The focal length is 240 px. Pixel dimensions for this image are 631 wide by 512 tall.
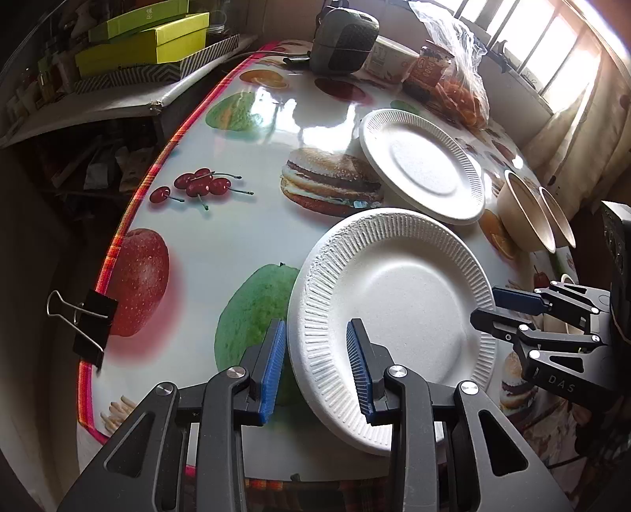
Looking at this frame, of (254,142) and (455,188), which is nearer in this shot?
(254,142)

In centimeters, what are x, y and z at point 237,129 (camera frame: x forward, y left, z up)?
(20.9, 7.8, 13.6)

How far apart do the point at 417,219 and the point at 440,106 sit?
42.4 cm

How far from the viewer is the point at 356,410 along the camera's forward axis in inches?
4.59

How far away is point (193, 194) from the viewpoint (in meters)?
0.169

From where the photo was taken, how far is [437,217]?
0.205 m

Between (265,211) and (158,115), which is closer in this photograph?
(265,211)

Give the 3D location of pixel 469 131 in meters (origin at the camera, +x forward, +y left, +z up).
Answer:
(0.379, -0.329, 0.281)

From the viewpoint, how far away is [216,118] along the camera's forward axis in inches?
8.33

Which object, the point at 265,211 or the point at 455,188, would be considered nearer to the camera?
the point at 265,211

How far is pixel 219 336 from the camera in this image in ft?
0.441

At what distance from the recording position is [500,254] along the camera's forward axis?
225 mm

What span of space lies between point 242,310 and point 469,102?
0.575 metres

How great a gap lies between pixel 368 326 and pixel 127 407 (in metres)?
0.168

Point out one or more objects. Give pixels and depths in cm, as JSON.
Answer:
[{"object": "white ribbed plate", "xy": [390, 315], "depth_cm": 15.7}, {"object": "table", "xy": [245, 117], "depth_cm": 22.1}]

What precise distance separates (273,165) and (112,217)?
2.693ft

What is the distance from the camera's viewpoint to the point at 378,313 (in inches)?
6.12

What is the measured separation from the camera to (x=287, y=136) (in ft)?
0.721
